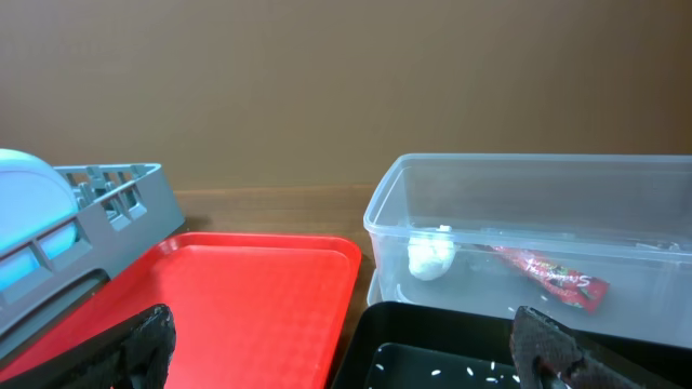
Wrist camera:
Query: Please tell me whether the spot at (364, 267) or the spot at (415, 311) is farther from the camera. Return JSON.
Result: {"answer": "spot at (364, 267)"}
Query: When you look at this picture and think about how far things are from the camera, which would you say is nearer, the spot at (615, 215) or the spot at (690, 88)? Return JSON.
Result: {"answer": "spot at (615, 215)"}
Query: delta depth the spot at (482, 229) vs the spot at (337, 285) (cm)? Return JSON.
Result: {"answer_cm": 5.8}
Query: Based on this photo, what's the distance between the spot at (482, 229) and the spot at (364, 267) (cm)? Return JSON.
Result: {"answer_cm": 16.1}
